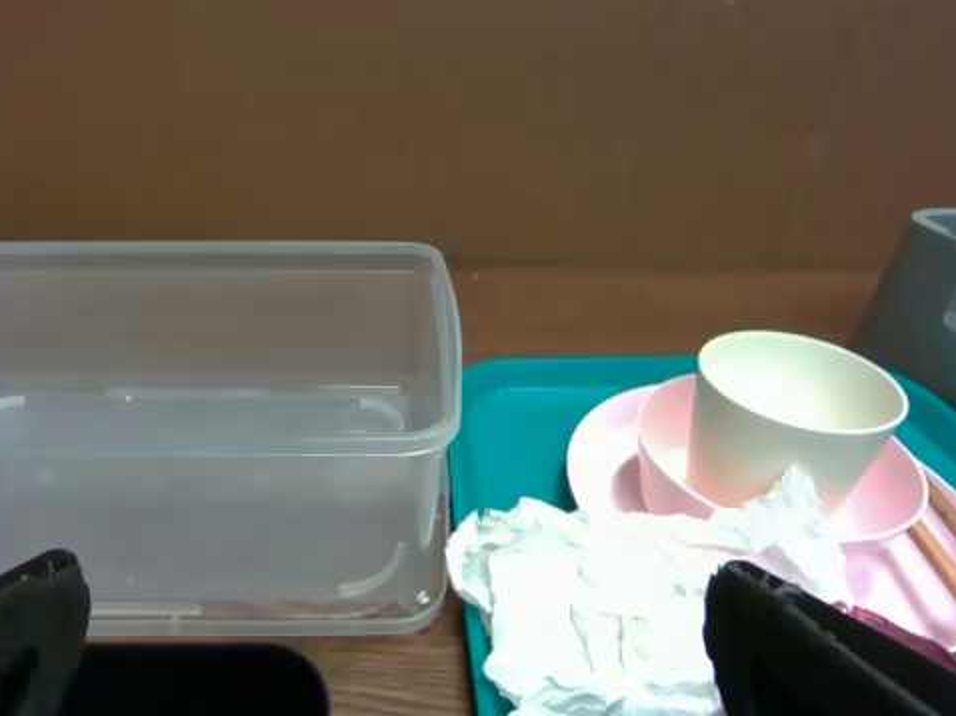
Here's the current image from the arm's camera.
Q1. Which side of the frame should the arm head for if it wants to avoid the pink bowl near (885, 505): left or right?
A: left
B: right
A1. A: left

Q2. Where should a robot be, left or right of the round pale pink plate near (899, 587), to pull it away from the side edge of the picture it's nearest?
A: left
B: right
A2. A: left

Q3. Would panning the wrist camera slightly right bring the pink bowl near (885, 505) nearer the image centre?
A: no
B: yes
A3. B: yes

Q4. For someone facing the lens head-on, which arm, right or left, would have to reach across their body to touch the round pale pink plate near (899, 587)?
A: left
B: right
A4. B: right

